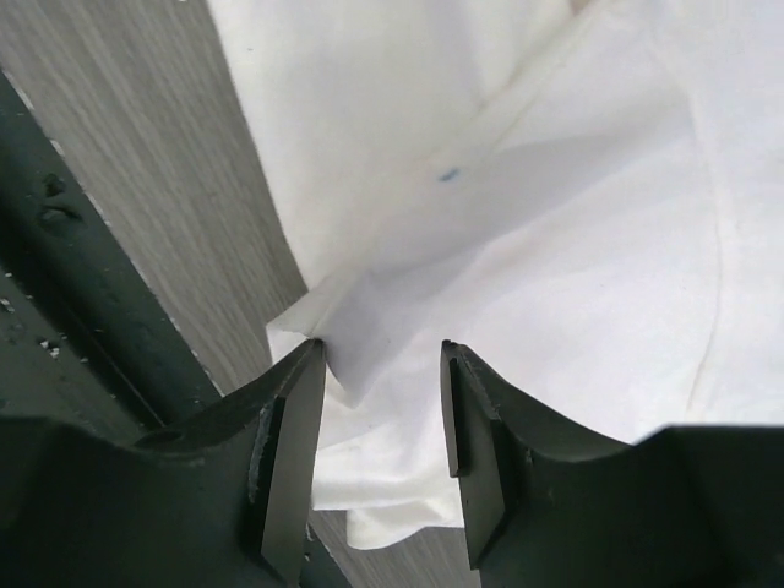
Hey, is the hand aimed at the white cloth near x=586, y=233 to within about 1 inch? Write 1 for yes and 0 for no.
0
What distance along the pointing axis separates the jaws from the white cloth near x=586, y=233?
6.1 centimetres
